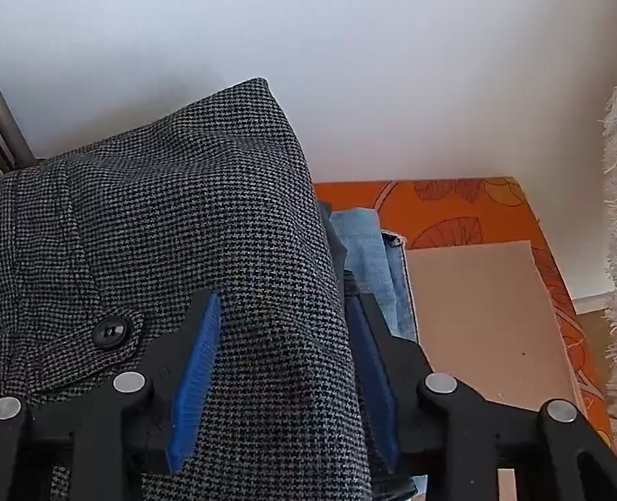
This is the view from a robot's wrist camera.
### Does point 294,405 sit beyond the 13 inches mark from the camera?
no

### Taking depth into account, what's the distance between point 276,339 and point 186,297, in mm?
Roughly 47 millimeters.

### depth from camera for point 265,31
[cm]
Looks like 25.0 centimeters.

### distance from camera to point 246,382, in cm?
About 14.8 centimeters.

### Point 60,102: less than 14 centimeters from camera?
no

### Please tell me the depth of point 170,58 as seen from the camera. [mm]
Close to 261 millimeters.

